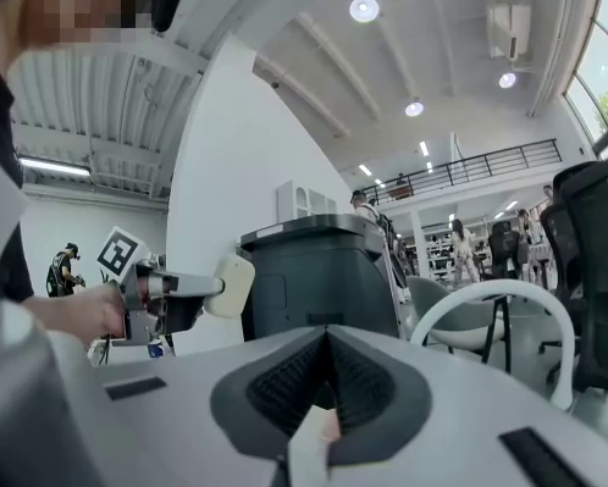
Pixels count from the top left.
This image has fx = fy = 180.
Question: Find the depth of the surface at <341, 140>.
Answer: About 18.6 feet.

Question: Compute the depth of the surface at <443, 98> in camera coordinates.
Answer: About 11.4 feet from the camera.

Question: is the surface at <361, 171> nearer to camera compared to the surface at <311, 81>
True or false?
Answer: false

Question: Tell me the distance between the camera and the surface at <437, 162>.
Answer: About 14.6 feet.

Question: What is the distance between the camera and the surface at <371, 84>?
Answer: I'd estimate 12.2 feet.

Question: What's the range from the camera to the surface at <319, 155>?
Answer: 9.7 feet from the camera.

